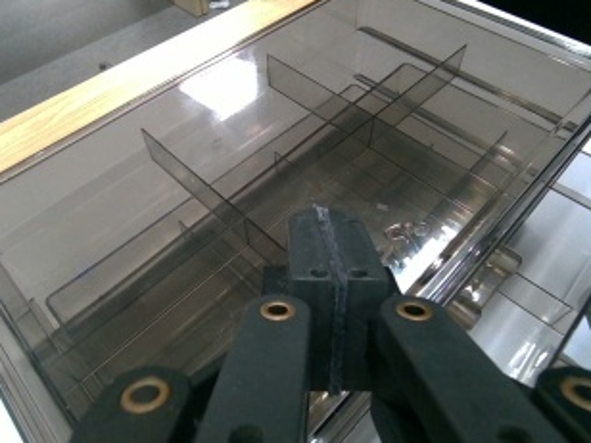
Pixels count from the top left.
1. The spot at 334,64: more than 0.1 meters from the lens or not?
Yes.
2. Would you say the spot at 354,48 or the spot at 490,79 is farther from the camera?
The spot at 354,48.
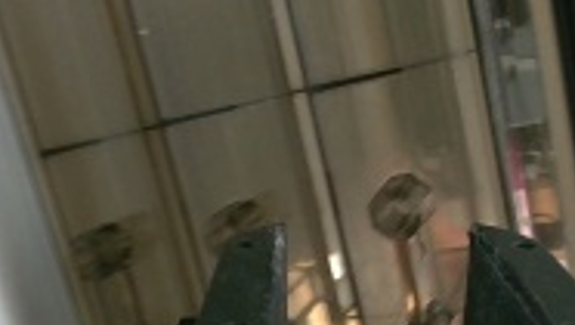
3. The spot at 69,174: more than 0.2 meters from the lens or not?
No.
